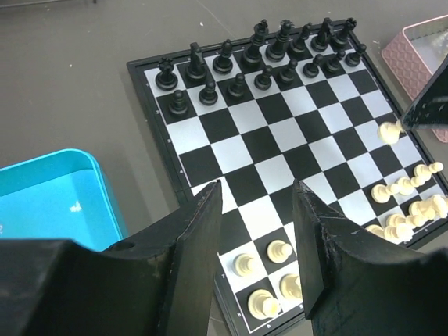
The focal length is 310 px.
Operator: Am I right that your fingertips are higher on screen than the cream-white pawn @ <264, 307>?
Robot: yes
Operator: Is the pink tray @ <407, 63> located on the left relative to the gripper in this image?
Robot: no
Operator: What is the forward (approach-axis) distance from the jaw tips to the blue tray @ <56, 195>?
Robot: roughly 6.7 cm
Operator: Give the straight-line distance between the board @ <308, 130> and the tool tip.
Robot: roughly 22.5 cm
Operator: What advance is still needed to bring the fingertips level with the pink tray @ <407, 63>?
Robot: roughly 29.8 cm
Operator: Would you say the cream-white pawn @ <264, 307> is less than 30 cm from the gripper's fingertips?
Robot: yes
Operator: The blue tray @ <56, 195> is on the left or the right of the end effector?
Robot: left
